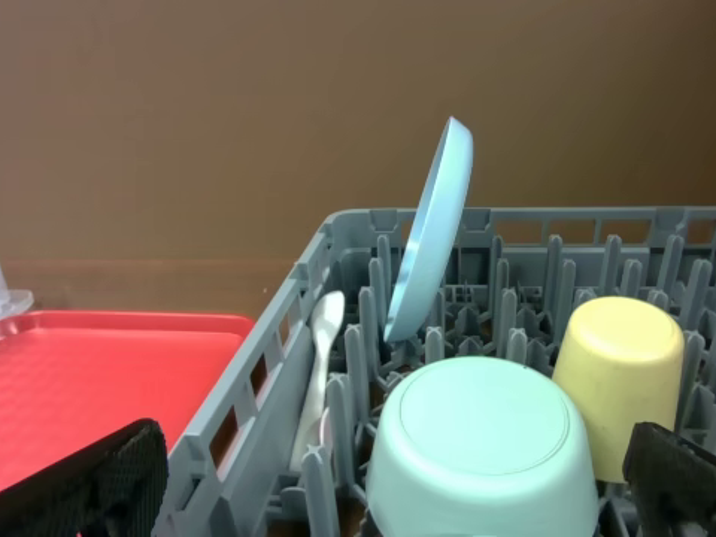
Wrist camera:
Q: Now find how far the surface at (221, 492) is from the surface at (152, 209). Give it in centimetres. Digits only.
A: 51.1
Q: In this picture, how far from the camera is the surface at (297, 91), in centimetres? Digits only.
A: 57.3
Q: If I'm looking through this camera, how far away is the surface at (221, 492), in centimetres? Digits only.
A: 24.4
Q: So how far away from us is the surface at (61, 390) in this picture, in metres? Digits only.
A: 0.434
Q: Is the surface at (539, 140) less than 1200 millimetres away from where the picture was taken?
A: Yes
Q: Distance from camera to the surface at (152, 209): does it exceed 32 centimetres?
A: Yes
